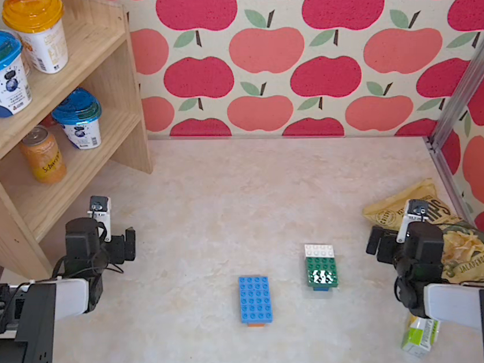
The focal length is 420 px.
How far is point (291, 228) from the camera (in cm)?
104.8
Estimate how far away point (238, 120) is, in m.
1.235
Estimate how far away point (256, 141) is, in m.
1.239
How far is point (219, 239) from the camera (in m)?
1.030
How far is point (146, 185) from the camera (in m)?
1.137
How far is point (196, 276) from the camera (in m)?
0.959
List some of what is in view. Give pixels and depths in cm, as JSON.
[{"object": "orange drink can", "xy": [44, 157], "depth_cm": 79.8}, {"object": "wooden shelf unit", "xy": [43, 113], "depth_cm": 68.4}, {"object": "small blue lid cup", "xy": [79, 112], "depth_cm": 84.7}]
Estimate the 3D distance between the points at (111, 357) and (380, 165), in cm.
84.4
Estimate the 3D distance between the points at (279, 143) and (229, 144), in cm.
14.5
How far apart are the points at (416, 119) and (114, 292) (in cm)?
96.4
